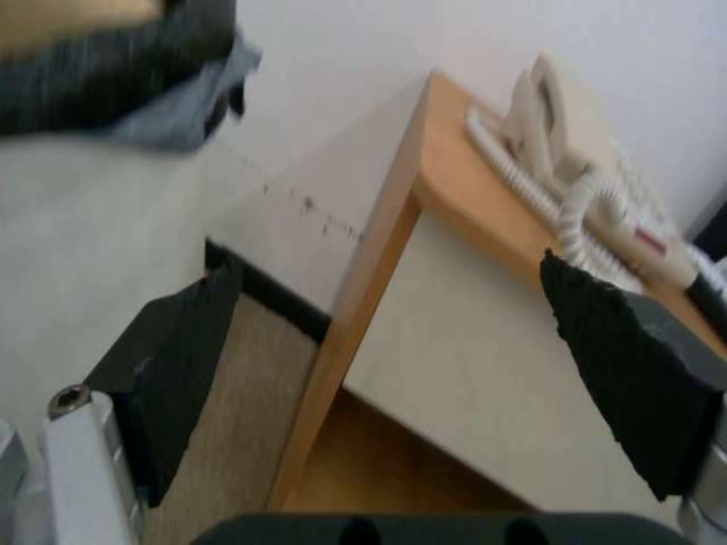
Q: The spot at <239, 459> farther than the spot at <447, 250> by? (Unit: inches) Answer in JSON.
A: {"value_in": 11.2}
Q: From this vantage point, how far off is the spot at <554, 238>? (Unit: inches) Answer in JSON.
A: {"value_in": 11.5}
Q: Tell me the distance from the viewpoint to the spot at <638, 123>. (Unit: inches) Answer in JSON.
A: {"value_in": 20.6}
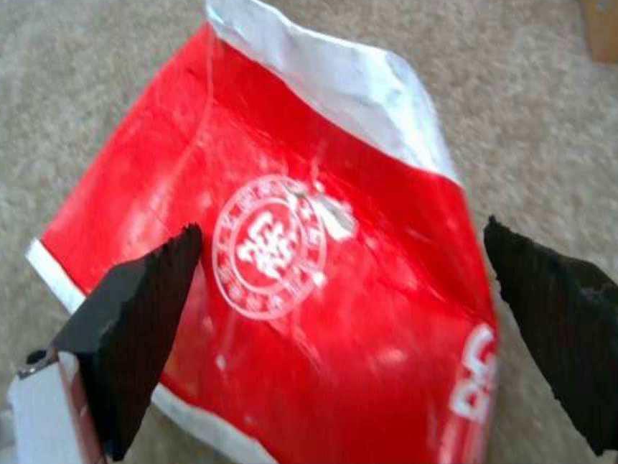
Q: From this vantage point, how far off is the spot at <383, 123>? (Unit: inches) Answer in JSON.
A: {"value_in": 4.0}
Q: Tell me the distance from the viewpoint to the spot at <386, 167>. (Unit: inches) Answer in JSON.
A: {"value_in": 4.2}
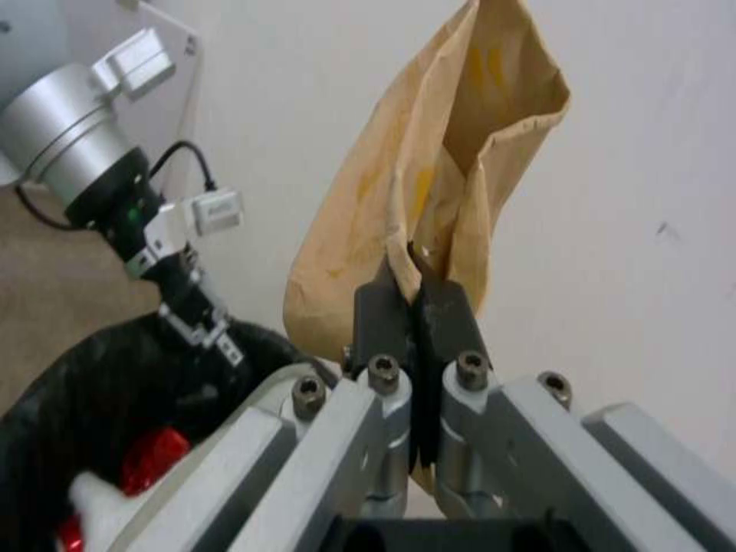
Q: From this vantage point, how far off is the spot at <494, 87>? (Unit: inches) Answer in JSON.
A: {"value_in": 7.4}
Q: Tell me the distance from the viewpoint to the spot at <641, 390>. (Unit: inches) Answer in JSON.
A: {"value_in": 19.1}
